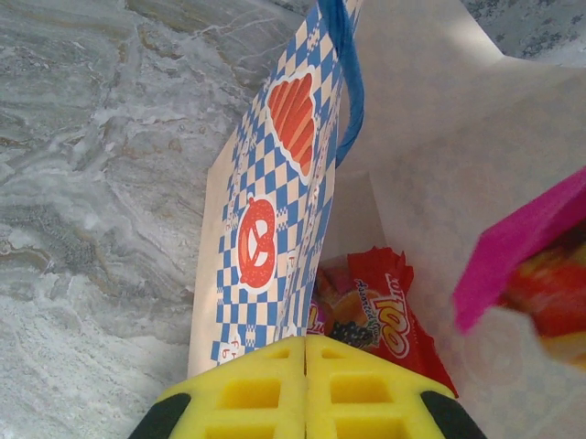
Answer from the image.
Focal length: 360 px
* **the multicoloured packet seen at [361, 308] left/right from fingers:** right: 5 centimeters
* **the multicoloured packet seen at [361, 308] offset from the gripper tips along pointing direction:** 16 centimeters
